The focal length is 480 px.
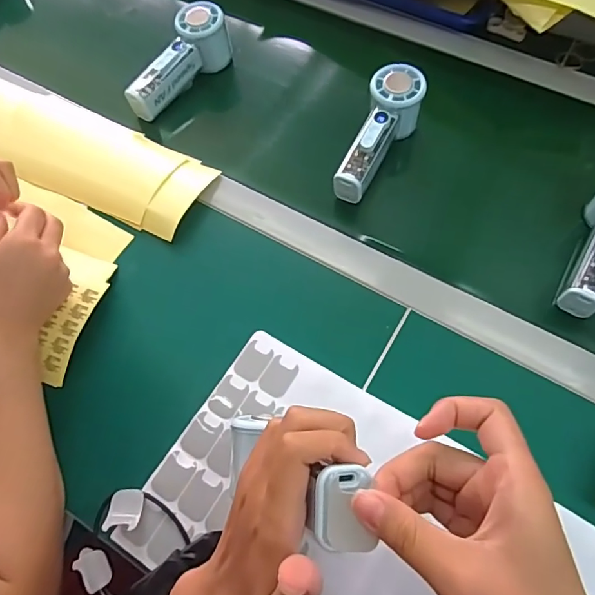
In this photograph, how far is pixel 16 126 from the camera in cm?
57.0

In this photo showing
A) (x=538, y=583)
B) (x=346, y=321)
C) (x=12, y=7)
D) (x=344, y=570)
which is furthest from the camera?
(x=12, y=7)

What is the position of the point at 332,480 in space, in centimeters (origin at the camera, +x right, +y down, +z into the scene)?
(1.8, 8.9, 23.5)

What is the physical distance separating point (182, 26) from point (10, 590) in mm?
565

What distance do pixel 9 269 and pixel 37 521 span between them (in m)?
0.19

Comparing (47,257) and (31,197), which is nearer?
(47,257)

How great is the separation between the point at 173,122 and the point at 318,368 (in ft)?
1.34

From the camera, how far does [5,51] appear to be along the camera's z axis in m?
0.74

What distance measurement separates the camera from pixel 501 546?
0.645 ft

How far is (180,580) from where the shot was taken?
0.29m

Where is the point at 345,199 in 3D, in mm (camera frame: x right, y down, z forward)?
(51, -104, 508)

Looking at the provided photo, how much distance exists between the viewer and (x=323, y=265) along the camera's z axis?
476 millimetres

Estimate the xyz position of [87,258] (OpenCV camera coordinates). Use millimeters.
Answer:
(-203, -38, 471)

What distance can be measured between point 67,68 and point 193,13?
0.39 metres

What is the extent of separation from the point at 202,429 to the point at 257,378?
0.199 ft

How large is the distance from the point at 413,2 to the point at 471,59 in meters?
0.11

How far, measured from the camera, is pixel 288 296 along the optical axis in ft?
1.52

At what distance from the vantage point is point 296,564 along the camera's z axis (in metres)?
0.20

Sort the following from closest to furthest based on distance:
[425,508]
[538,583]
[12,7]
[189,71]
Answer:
[538,583], [425,508], [189,71], [12,7]

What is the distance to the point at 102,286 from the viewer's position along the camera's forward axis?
0.46 meters

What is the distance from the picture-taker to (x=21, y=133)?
1.886ft

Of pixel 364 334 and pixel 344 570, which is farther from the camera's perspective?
pixel 364 334

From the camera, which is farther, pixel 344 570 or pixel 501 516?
pixel 344 570
